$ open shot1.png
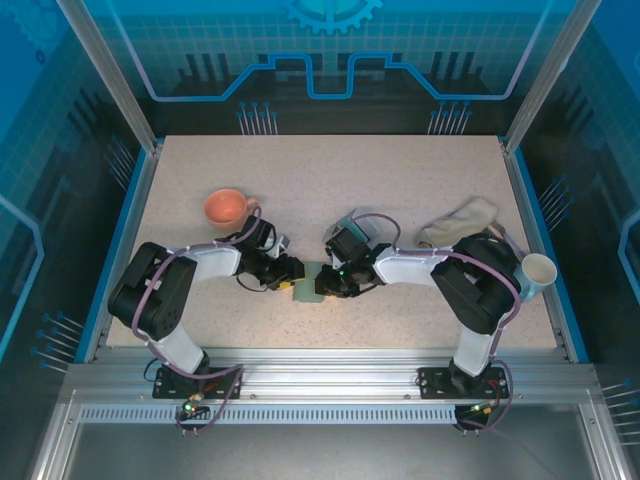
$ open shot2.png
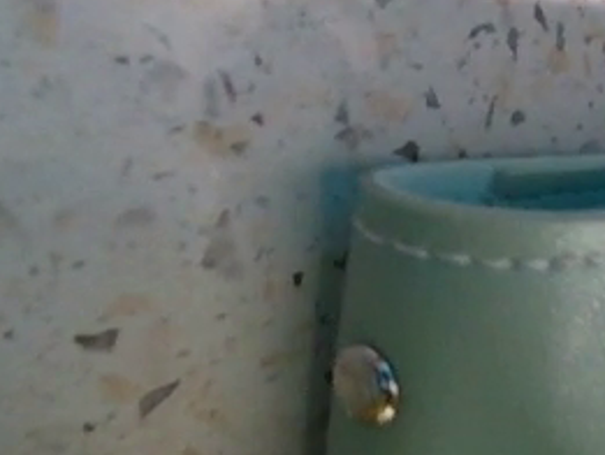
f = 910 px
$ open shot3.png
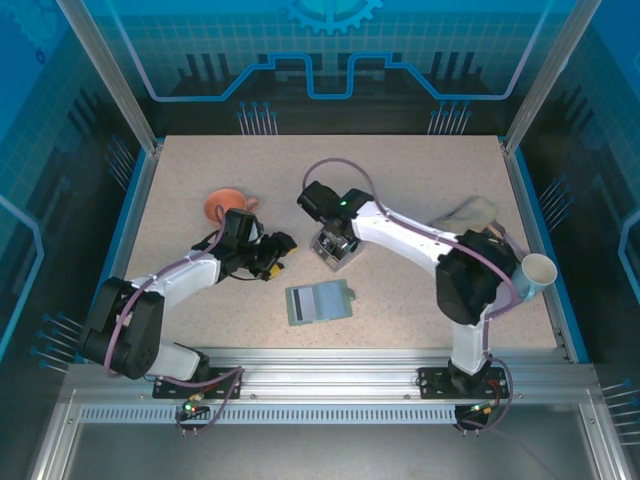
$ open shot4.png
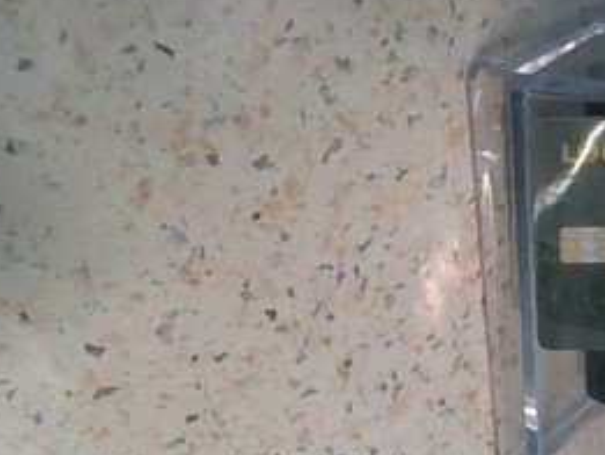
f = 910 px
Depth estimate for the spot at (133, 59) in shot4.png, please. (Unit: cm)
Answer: 12.7 centimetres.
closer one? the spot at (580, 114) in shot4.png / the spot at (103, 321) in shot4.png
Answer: The spot at (103, 321) in shot4.png.
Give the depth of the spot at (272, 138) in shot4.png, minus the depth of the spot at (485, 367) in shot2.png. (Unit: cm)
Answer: 7.6 centimetres.
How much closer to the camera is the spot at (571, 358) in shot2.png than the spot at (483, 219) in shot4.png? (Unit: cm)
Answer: 11.1 centimetres.
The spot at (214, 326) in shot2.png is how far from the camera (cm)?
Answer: 7.6 centimetres.
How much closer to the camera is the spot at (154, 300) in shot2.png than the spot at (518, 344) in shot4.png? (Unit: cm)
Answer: 12.9 centimetres.
